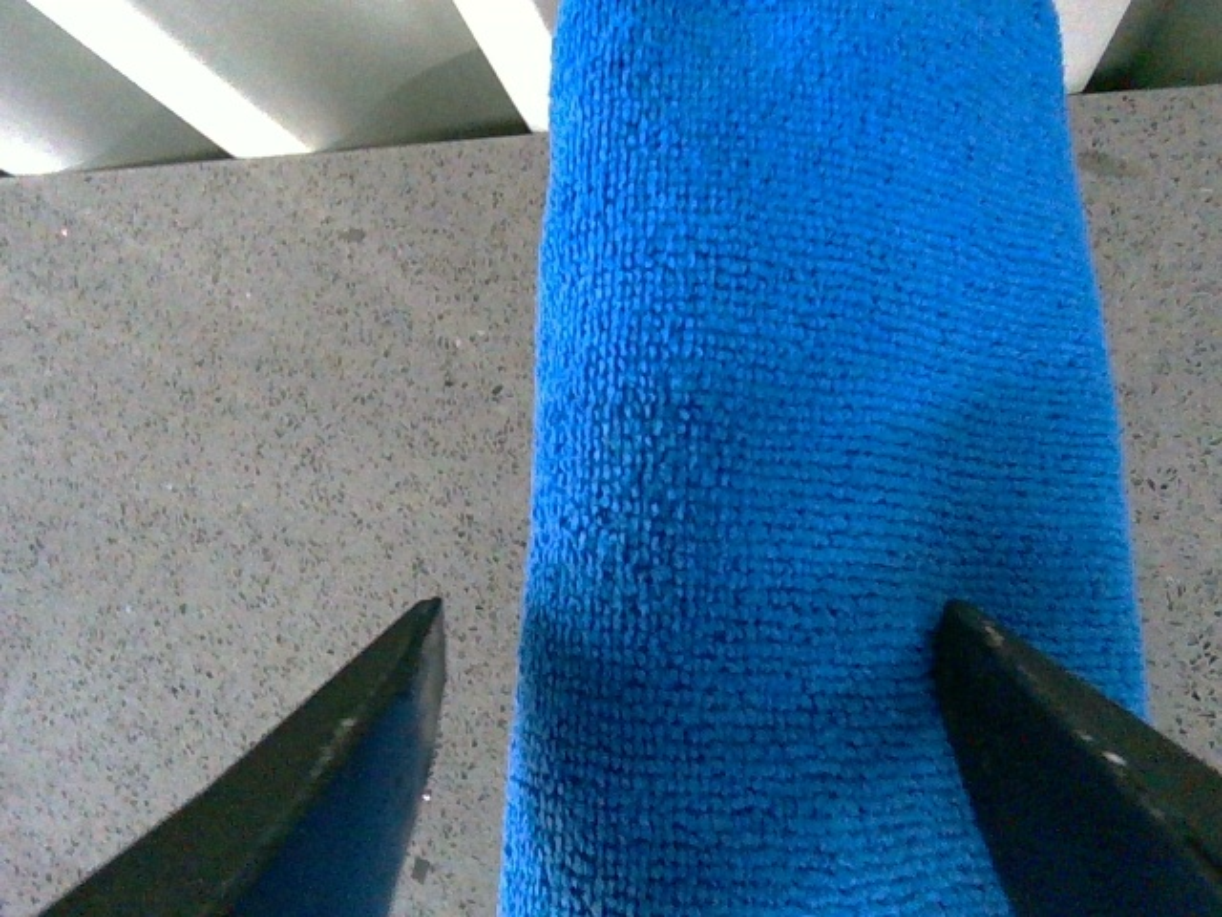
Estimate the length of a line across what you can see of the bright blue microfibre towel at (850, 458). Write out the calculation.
Real span ≈ 8.7 cm
Edges: (533, 458), (1121, 458)
Span in the image = 1121 - 533 = 588 px
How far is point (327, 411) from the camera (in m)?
0.302
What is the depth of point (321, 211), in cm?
32.4
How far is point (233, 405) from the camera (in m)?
0.317
